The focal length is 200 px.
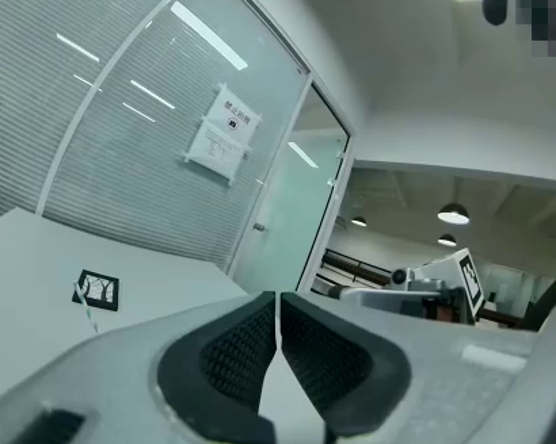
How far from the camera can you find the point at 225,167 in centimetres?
116.6

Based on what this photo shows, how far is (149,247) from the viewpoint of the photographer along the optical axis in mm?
985

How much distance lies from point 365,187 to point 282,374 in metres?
5.318

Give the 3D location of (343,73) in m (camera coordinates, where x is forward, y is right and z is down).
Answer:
(1.762, 0.704, -1.547)

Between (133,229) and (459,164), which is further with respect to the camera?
(459,164)

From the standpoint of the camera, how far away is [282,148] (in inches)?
56.45

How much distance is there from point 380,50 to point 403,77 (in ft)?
1.634

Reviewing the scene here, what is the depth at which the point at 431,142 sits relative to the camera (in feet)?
5.690

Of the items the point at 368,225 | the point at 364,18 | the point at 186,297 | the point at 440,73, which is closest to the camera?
the point at 186,297

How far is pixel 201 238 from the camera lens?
119.7cm

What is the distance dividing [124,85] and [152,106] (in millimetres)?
168

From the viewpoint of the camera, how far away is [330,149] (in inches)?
82.22

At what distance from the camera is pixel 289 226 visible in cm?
190.0

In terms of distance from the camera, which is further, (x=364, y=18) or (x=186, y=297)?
(x=364, y=18)

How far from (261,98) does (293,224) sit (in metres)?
1.144

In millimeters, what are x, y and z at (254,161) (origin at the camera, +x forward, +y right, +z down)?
(1314, -159, -401)

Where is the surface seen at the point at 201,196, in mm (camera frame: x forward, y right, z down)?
(1126, -440, -138)

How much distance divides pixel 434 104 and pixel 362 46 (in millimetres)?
1111

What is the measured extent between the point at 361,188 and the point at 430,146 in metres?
3.601

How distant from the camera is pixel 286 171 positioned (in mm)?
1718

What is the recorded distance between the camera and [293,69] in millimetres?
1331

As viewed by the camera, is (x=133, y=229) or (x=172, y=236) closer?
(x=133, y=229)

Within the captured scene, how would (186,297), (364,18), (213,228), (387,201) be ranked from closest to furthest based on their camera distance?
(186,297), (213,228), (364,18), (387,201)
